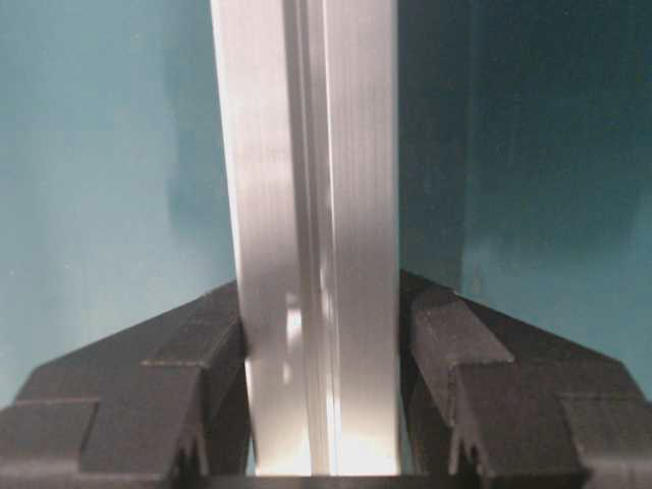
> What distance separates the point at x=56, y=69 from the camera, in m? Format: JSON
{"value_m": 0.164}
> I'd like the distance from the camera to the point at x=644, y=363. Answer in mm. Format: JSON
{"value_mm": 185}
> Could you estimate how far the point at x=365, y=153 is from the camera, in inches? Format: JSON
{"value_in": 4.4}
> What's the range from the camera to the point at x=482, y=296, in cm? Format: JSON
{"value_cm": 17.8}
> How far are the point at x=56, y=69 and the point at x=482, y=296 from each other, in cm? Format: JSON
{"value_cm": 12.4}
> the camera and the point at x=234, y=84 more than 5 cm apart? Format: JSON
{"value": true}
